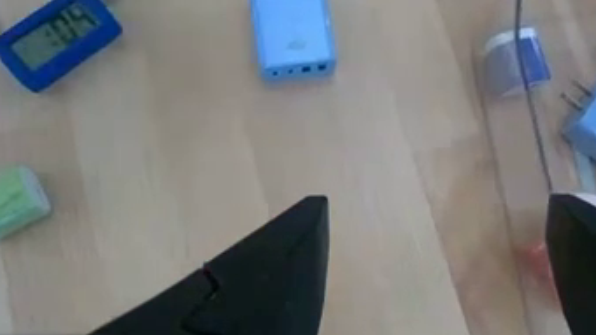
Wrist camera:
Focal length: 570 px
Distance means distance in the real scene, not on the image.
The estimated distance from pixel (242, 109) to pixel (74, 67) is 102 mm.
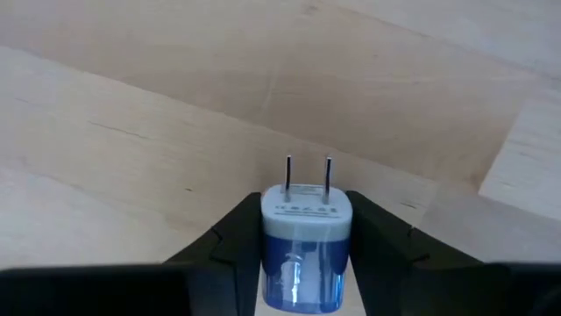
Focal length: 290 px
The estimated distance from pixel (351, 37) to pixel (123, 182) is 108 mm.
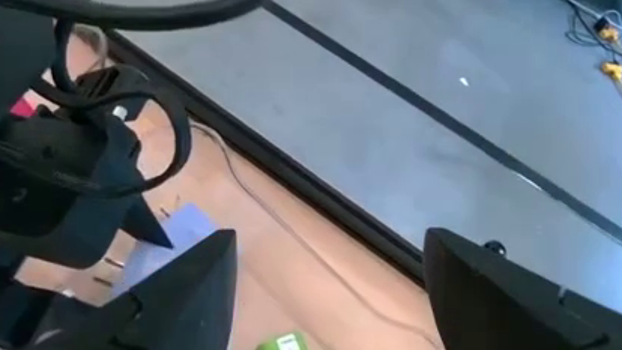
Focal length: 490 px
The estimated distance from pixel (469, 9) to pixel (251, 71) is 1312 mm.
